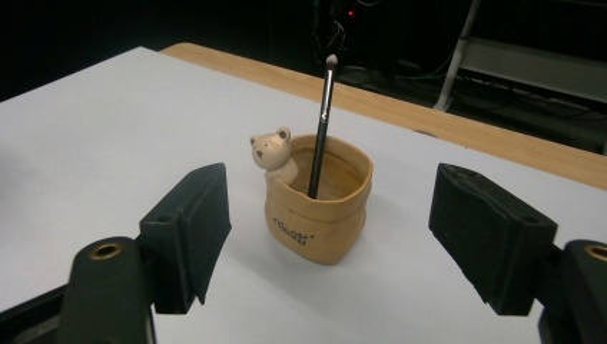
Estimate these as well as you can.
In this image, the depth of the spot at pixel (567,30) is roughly 120.3 cm.
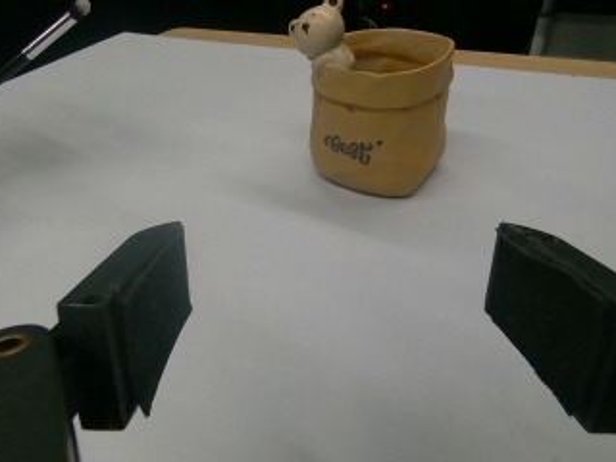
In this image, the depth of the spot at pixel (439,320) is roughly 18.4 cm.
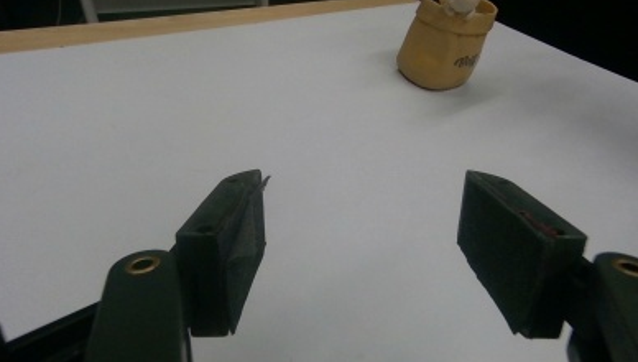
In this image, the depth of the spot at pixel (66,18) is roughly 141.7 cm.
